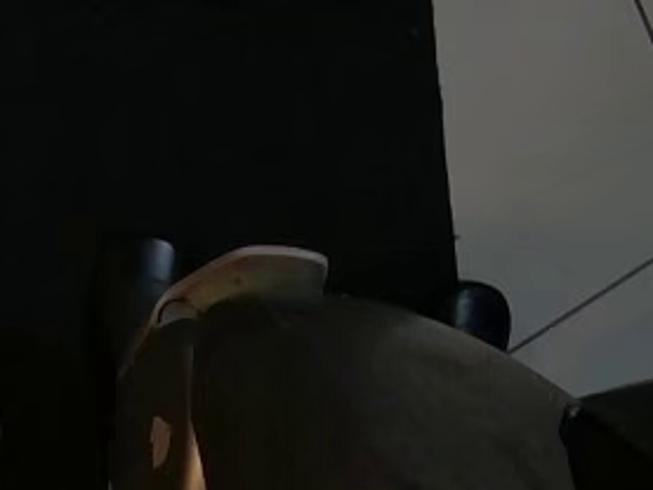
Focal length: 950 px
<question>What distance is point x=618, y=24 from the camera at in millimetres?</question>
<answer>713 mm</answer>
<question>Compute the depth of point x=50, y=137 in camera coordinates. Report lengths in millimetres.</question>
<answer>589 mm</answer>
<question>Give me the range from the camera to point x=107, y=144. Report lengths in millimetres.</question>
<answer>600 mm</answer>
<question>Estimate the camera's range to point x=15, y=227. Report lengths in millimetres.</question>
<answer>584 mm</answer>
<question>Straight-line distance, point x=15, y=227 to point x=107, y=144 in millimetres?</question>
<answer>78 mm</answer>
<question>How far off is point x=314, y=64 from whoever took this picture in millimetres?</question>
<answer>642 mm</answer>
